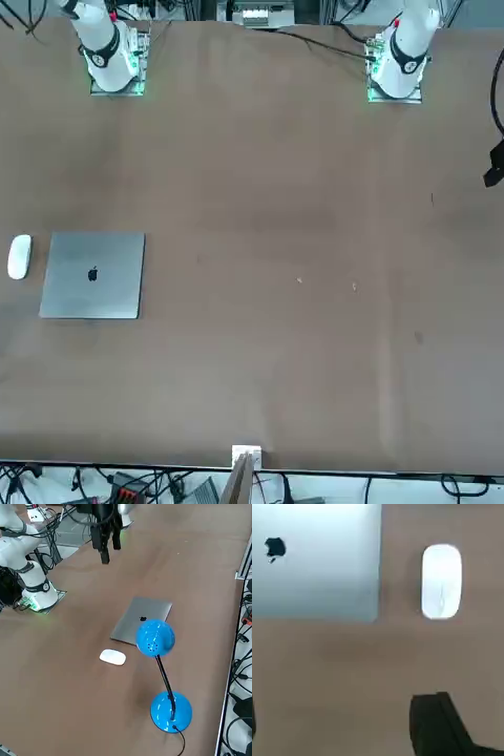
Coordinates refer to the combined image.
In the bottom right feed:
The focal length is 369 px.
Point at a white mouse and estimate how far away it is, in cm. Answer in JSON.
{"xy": [442, 582], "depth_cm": 54.9}
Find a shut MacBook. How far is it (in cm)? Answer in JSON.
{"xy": [277, 548], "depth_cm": 54.0}
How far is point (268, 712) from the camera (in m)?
0.59
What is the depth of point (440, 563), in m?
0.54
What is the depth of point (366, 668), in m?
0.58
